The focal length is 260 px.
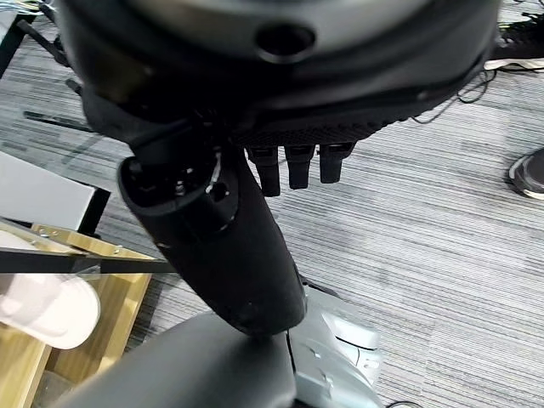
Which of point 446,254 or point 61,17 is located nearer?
point 61,17

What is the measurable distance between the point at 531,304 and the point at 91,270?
810 mm

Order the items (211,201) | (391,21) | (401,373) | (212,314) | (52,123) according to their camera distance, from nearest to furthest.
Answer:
(391,21), (211,201), (212,314), (401,373), (52,123)

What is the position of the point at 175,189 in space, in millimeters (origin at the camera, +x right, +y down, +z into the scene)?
(-22, -5, 60)

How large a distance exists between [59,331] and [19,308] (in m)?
0.074

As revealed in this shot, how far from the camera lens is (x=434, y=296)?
0.554m

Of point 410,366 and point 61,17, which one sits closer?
point 61,17

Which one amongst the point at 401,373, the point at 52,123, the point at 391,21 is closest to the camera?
the point at 391,21

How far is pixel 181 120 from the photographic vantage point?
2.18 inches

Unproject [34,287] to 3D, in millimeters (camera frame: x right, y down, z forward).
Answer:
(-342, 112, 371)

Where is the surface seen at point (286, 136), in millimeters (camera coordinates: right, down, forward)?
(4, -19, 65)

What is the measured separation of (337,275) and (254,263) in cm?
56.2

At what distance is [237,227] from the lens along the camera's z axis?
69mm

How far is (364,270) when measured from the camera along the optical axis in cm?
59.2

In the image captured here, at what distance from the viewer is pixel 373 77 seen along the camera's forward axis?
0.155 ft

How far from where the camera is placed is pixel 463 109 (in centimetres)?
65.2

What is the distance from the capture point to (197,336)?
11.2 centimetres

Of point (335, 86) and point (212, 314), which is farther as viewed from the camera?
point (212, 314)

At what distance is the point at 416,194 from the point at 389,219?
0.089 metres

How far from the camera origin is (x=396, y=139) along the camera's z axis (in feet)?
2.188

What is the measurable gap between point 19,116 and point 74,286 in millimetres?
982

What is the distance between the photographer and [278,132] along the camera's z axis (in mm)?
62

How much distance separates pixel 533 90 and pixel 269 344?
899mm
